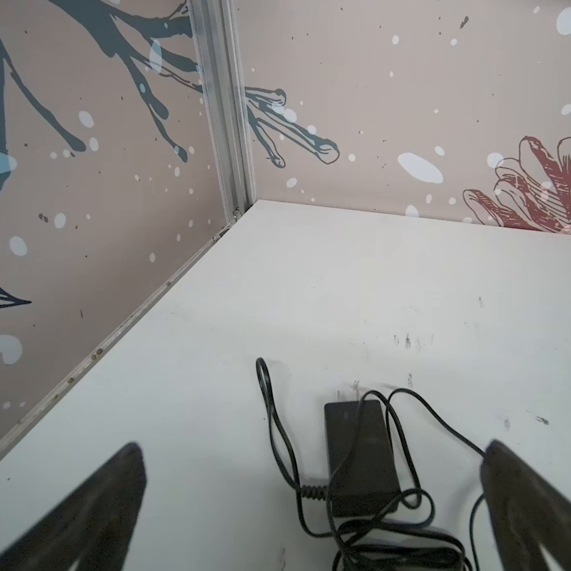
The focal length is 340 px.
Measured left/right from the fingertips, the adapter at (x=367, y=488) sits 3.0 centimetres right.
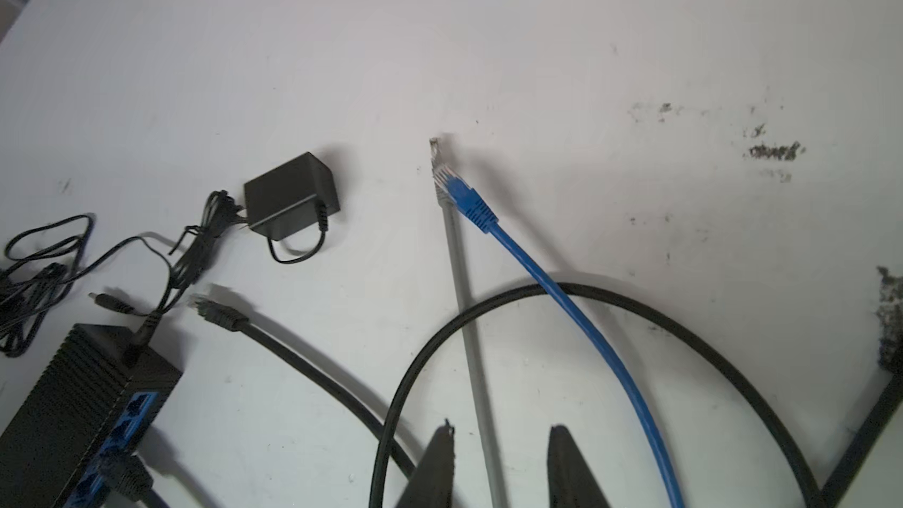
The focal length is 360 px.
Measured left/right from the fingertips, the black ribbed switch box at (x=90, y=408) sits 23.2 centimetres left.
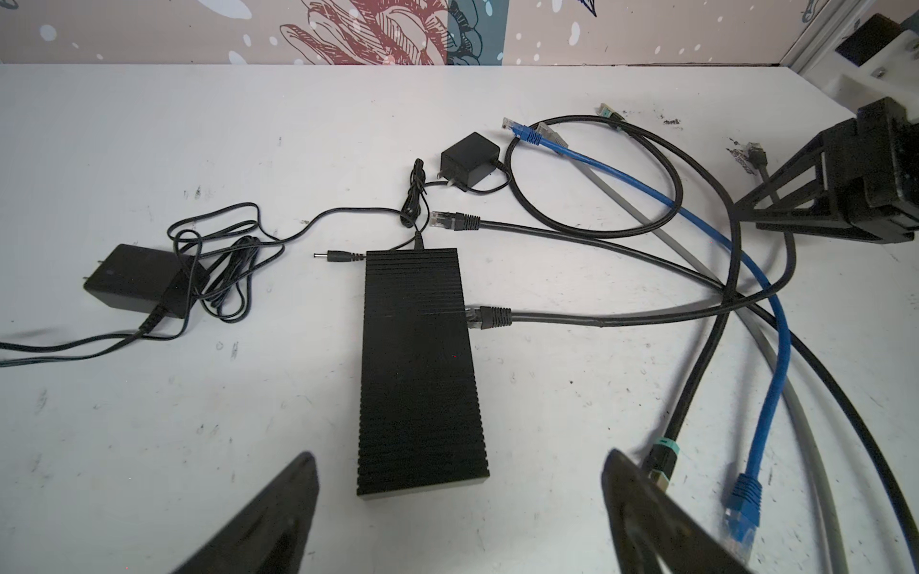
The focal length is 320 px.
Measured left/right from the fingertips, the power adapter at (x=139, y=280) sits 19.7 centimetres left.
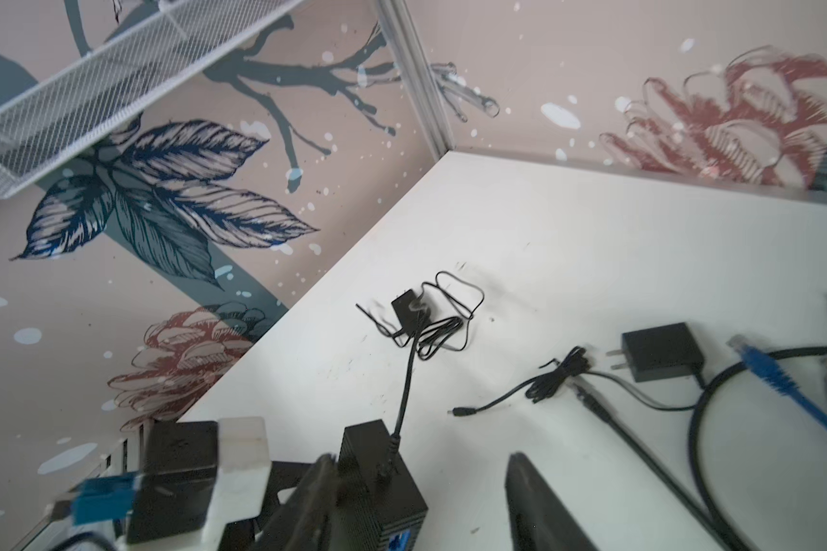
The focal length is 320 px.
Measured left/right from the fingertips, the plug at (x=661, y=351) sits 19.9 centimetres right.
